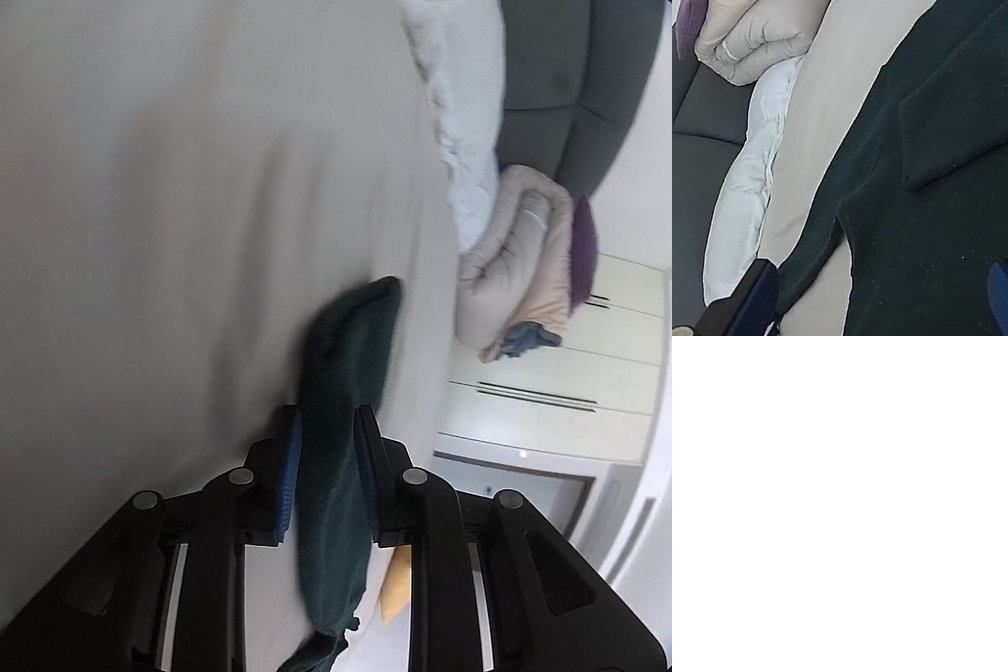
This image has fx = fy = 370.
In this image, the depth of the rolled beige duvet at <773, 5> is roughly one thousand two hundred five millimetres.
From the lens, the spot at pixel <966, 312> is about one hundred eighty-nine millimetres away.
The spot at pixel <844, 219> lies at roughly three hundred seventy-five millimetres from the camera.
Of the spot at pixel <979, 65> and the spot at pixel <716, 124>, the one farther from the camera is the spot at pixel <716, 124>.
